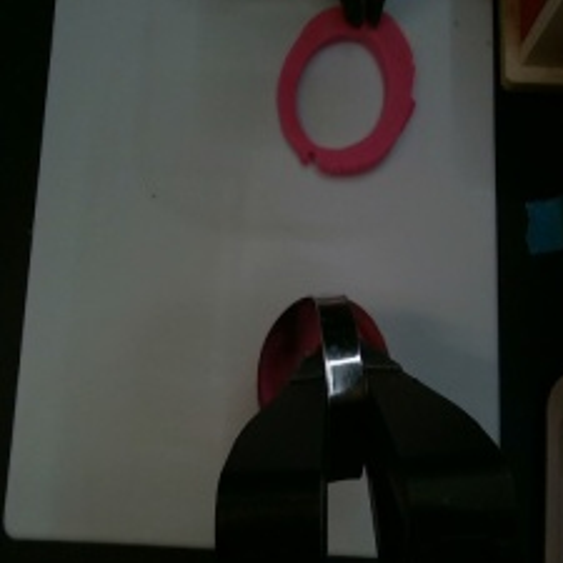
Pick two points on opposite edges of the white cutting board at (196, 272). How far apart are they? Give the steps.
Actual size ≈ 25.0 cm
Edge pixels: (31, 272), (496, 272)
Apparent size = 496 − 31 = 465 px
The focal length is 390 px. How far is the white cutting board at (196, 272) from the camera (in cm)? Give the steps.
Depth = focal length × actual size / apparent size = 390 × 25.0 / 465 = 21.0 cm
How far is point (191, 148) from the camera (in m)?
0.22
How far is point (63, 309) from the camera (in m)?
0.21
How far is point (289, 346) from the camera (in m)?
0.16
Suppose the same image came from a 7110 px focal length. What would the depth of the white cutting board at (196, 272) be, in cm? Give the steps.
Depth = focal length × actual size / apparent size = 7110 × 25.0 / 465 = 382.3 cm
